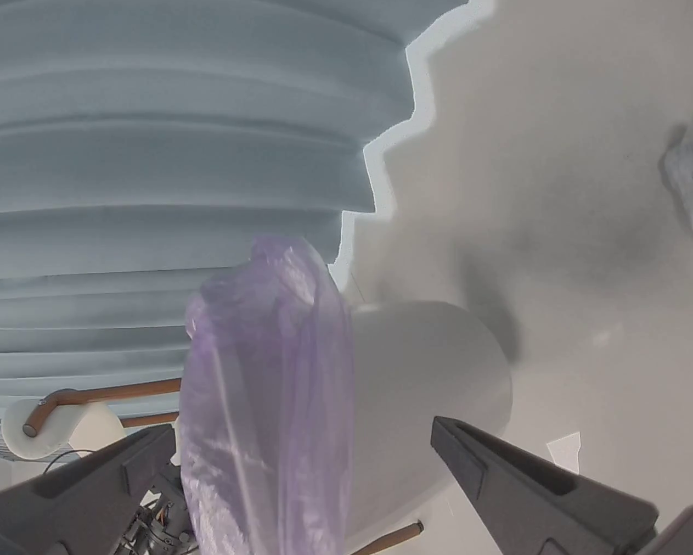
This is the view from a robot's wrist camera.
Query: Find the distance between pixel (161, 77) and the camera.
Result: about 27.8 centimetres
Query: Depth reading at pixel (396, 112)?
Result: about 45.9 centimetres
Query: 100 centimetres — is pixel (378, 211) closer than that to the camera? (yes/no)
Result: yes
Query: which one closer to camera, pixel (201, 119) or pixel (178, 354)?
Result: pixel (201, 119)
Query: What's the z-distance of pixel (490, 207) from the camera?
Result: about 36.2 centimetres
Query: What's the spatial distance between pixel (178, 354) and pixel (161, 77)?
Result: about 82.9 centimetres
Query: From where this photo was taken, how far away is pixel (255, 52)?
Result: about 29.4 centimetres
